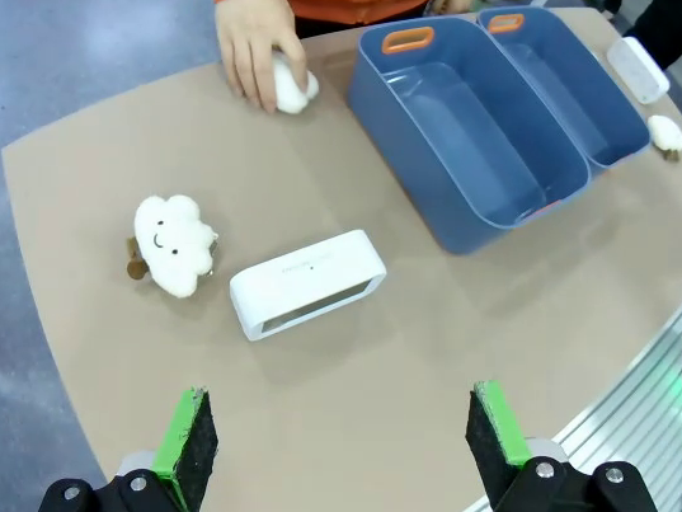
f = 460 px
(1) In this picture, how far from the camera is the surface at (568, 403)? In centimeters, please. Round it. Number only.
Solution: 48
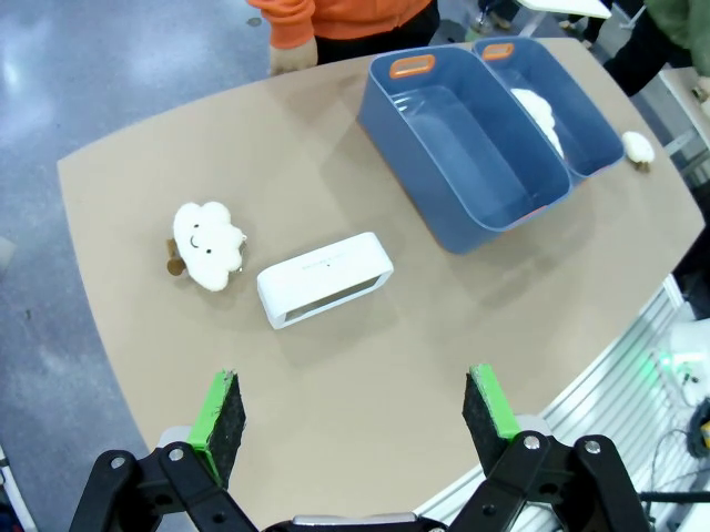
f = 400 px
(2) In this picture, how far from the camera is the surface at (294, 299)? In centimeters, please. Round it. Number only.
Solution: 37
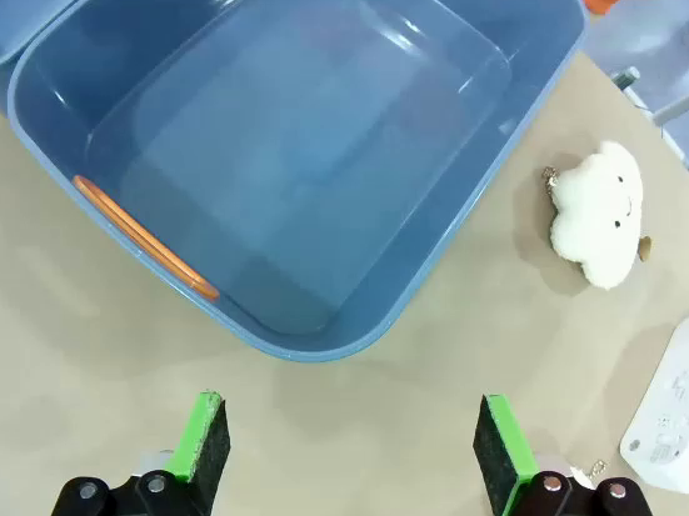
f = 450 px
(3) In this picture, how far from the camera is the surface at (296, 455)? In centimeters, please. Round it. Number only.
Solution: 23
